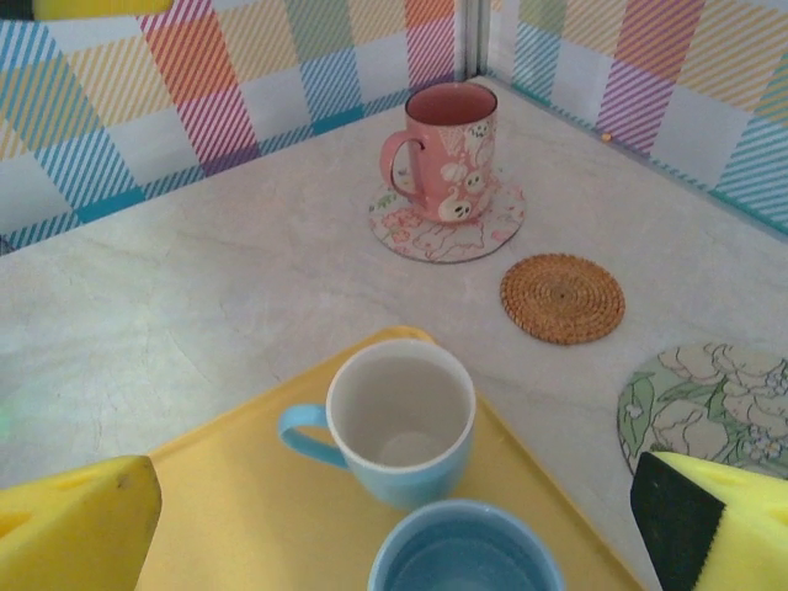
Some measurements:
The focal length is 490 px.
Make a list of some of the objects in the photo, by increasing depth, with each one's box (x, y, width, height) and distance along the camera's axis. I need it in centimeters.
- blue cup: [368, 500, 197, 91], 30.2 cm
- light blue mug: [278, 339, 198, 171], 33.8 cm
- yellow tray: [137, 328, 506, 263], 33.8 cm
- green floral coaster: [617, 344, 171, 135], 35.5 cm
- pink mug: [379, 82, 121, 142], 43.2 cm
- brown woven coaster: [501, 254, 124, 91], 43.5 cm
- pink floral coaster: [369, 169, 156, 94], 53.3 cm

